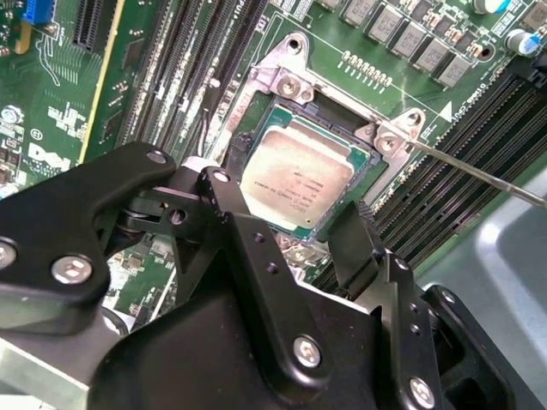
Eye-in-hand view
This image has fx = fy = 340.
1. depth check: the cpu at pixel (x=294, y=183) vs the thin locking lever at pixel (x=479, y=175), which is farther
the cpu
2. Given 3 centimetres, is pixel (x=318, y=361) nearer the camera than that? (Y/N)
N
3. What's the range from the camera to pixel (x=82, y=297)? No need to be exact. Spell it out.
six centimetres
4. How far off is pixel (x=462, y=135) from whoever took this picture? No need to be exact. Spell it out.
fourteen centimetres
